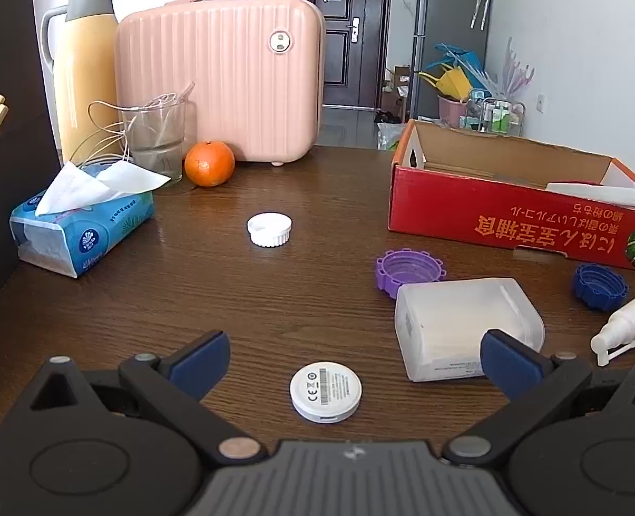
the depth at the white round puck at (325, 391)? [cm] Measured from the camera, the white round puck at (325, 391) is 21.4 centimeters away.
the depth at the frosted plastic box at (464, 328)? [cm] Measured from the camera, the frosted plastic box at (464, 328) is 21.7 centimeters away.
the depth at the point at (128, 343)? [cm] Measured from the camera, the point at (128, 343) is 25.1 centimeters away.
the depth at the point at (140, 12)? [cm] Measured from the camera, the point at (140, 12) is 43.1 centimeters away.
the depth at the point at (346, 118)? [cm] Measured from the camera, the point at (346, 118) is 406.7 centimeters away.
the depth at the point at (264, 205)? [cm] Measured from the camera, the point at (264, 205) is 43.6 centimeters away.
